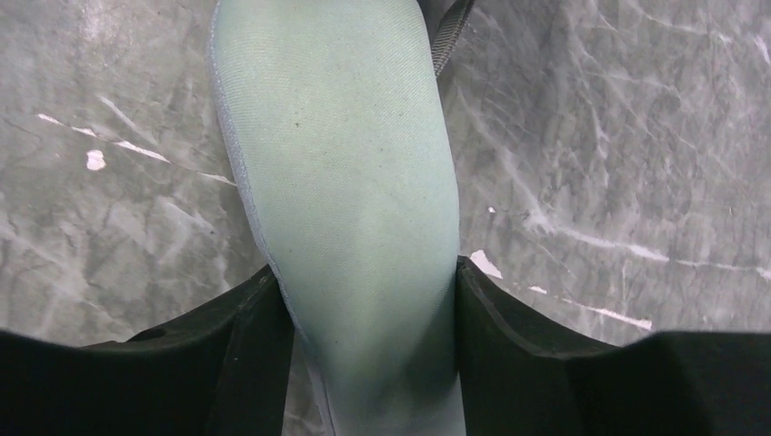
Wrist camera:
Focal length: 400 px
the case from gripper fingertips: 4.9 cm.
